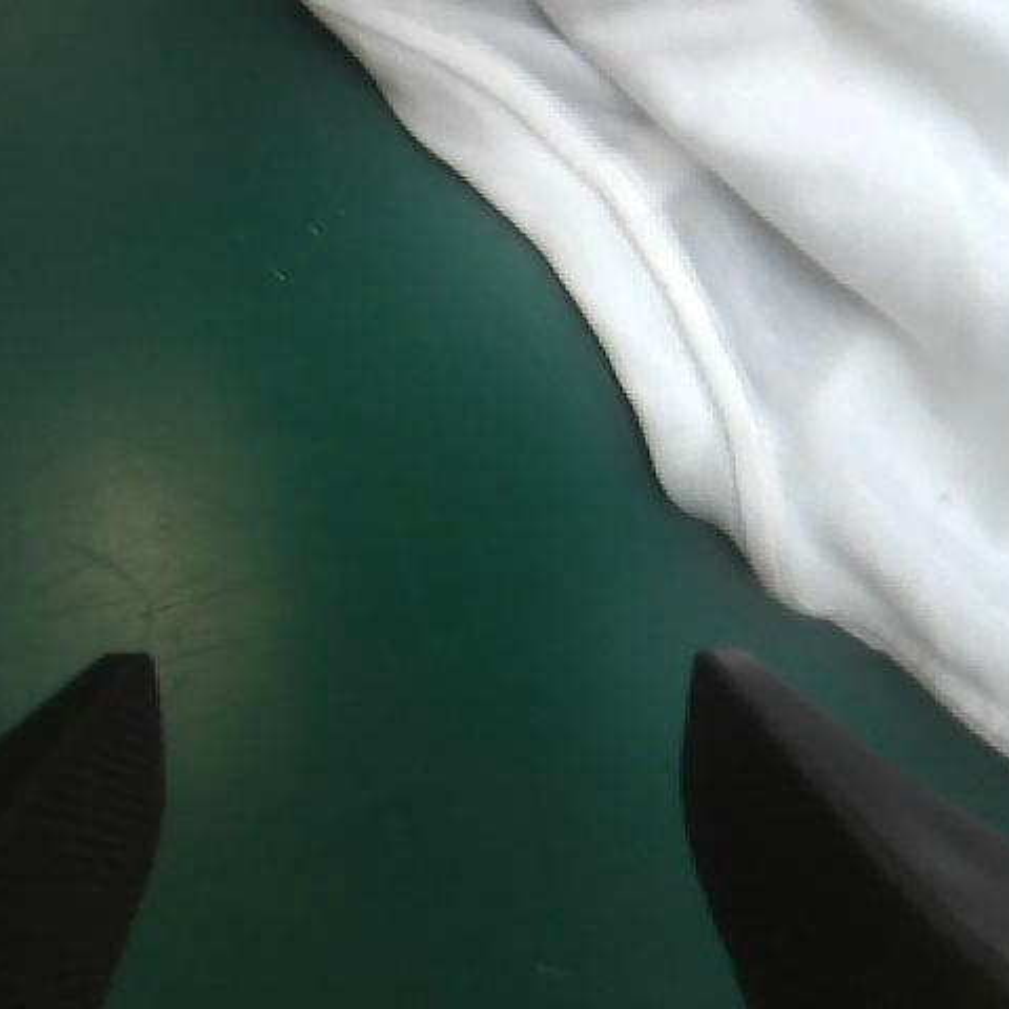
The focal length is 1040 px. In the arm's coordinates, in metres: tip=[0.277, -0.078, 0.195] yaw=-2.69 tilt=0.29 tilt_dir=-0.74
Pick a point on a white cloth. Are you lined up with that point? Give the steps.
White cloth: pixel (814, 215)
Going straight down, the gripper lands at: (484, 542)
Offset right in the picture: about 0.069 m
Offset up in the picture: about 0.068 m
Picture right, in the arm's axes = (cos(yaw), sin(yaw)) = (cos(-2.69), sin(-2.69)) = (-0.900, -0.436)
Picture up, in the arm's axes = (-sin(yaw), cos(yaw)) = (0.436, -0.900)
Move = offset right * picture right + offset up * picture up = 0.069 * (-0.900, -0.436) + 0.068 * (0.436, -0.900) = (-0.032, -0.091) m
Target = tip + move = (0.277, -0.078) + (-0.032, -0.091) = (0.245, -0.169) m
Length of the move = sqrt((-0.032)^2 + (-0.091)^2) = 0.096 m
Lined up (within 0.02 m)? 0.096 >= 0.02, so no
